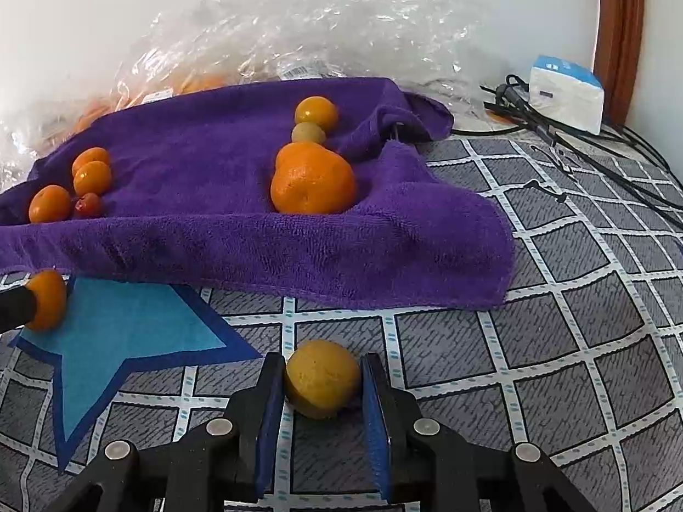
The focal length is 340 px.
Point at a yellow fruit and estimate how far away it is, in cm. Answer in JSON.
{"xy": [323, 378], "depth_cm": 10.3}
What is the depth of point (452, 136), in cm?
24.8
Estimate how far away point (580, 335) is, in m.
0.116
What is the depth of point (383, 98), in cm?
23.2
